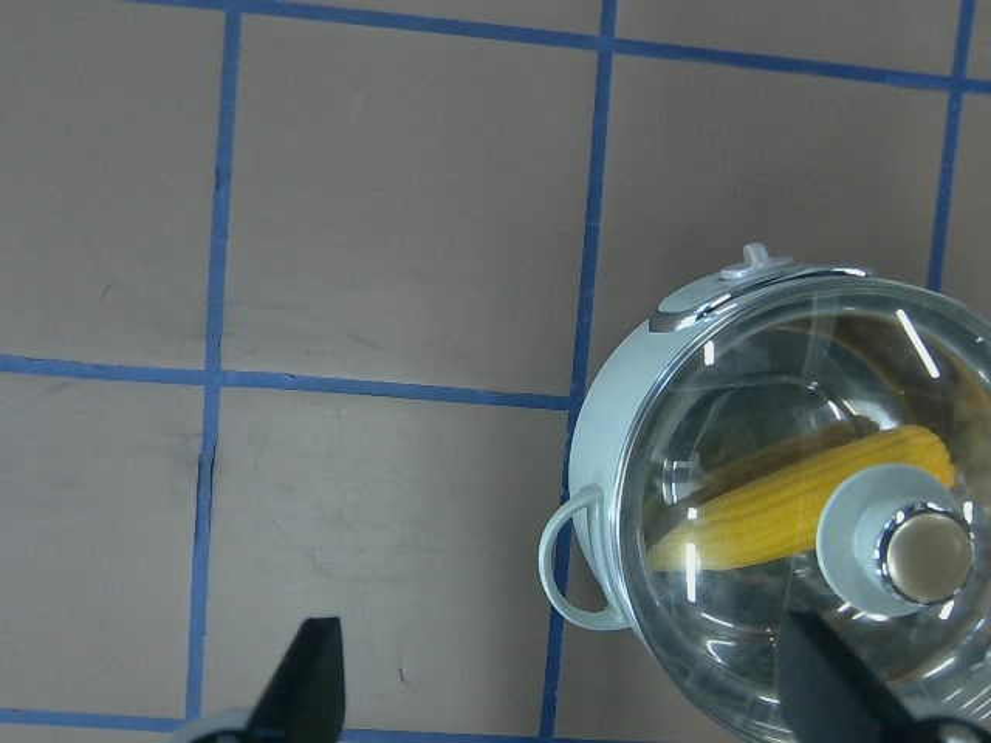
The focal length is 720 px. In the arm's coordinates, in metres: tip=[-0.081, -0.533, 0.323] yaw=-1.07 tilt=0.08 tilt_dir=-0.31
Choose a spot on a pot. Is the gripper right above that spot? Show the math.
Pot: at (782, 440)
Going straight down, the gripper lands at: (491, 436)
Gap right in the picture: about 0.180 m
Gap up in the picture: about 0.000 m
Picture right, in the arm's axes = (cos(yaw), sin(yaw)) = (cos(-1.07), sin(-1.07)) = (0.480, -0.877)
Picture up, in the arm's axes = (-sin(yaw), cos(yaw)) = (0.877, 0.480)
Move = gap right * picture right + gap up * picture up = 0.180 * (0.480, -0.877) + 0.000 * (0.877, 0.480) = (0.086, -0.158) m
Goal = tip + move = (-0.081, -0.533) + (0.086, -0.158) = (0.005, -0.691) m
Distance to move = sqrt(0.086^2 + (-0.158)^2) = 0.180 m
Lined up (within 0.02 m)? 0.180 >= 0.02, so no
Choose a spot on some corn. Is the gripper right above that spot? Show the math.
Corn: at (762, 522)
Going straight down, the gripper lands at: (491, 436)
Gap right in the picture: about 0.148 m
Gap up in the picture: about -0.040 m
Picture right, in the arm's axes = (cos(yaw), sin(yaw)) = (cos(-1.07), sin(-1.07)) = (0.480, -0.877)
Picture up, in the arm's axes = (-sin(yaw), cos(yaw)) = (0.877, 0.480)
Move = gap right * picture right + gap up * picture up = 0.148 * (0.480, -0.877) + (-0.040) * (0.877, 0.480) = (0.036, -0.149) m
Goal = tip + move = (-0.081, -0.533) + (0.036, -0.149) = (-0.045, -0.682) m
Distance to move = sqrt(0.036^2 + (-0.149)^2) = 0.153 m
Lined up (within 0.02 m)? 0.153 >= 0.02, so no
